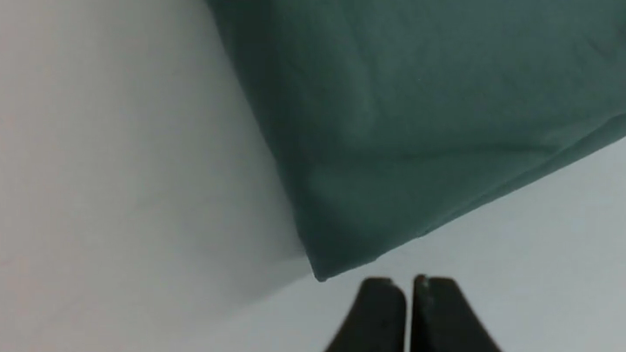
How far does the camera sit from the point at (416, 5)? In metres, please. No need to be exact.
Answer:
Roughly 0.36 m.
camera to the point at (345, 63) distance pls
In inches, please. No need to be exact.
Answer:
I'd say 13 in.
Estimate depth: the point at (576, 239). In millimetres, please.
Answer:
About 413 mm.
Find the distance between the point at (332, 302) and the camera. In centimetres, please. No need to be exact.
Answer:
Close to 39 cm.
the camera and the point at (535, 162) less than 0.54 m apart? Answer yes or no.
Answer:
Yes.
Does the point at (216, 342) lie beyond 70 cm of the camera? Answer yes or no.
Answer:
No.
